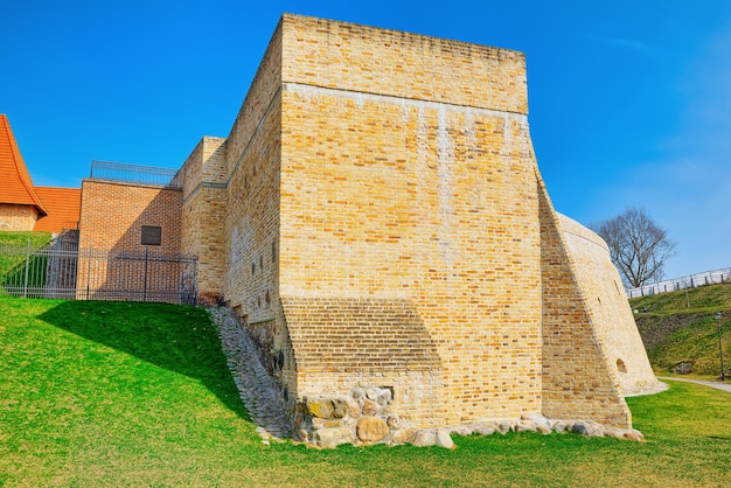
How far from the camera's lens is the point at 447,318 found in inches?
399

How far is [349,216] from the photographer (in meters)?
10.0

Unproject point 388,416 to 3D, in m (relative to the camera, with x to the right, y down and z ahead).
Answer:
(0.34, 2.55, 8.63)

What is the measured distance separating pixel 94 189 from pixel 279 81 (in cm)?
1146

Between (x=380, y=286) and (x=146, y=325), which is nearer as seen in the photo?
(x=380, y=286)

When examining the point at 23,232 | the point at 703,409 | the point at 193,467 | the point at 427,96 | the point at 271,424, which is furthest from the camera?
the point at 23,232

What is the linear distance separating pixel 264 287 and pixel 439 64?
17.3ft

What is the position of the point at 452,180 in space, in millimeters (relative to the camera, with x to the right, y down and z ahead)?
(1586, -1161, 10633)

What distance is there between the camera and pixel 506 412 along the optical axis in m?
10.1

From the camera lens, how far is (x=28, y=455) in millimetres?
6820

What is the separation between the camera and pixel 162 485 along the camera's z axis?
20.7ft

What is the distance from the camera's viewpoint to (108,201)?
1889cm

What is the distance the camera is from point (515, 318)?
10.5 meters

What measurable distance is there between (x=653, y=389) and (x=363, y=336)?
13.9m

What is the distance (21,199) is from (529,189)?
20.7 metres

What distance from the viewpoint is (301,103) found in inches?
396

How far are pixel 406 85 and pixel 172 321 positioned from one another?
6.98 meters

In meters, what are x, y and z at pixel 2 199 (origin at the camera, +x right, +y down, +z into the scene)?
(-14.30, -1.77, 23.00)

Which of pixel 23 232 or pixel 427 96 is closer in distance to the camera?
pixel 427 96

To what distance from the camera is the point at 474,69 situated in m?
11.1

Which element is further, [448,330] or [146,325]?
[146,325]

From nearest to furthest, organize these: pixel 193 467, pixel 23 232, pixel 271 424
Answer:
pixel 193 467 < pixel 271 424 < pixel 23 232

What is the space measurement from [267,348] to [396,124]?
185 inches
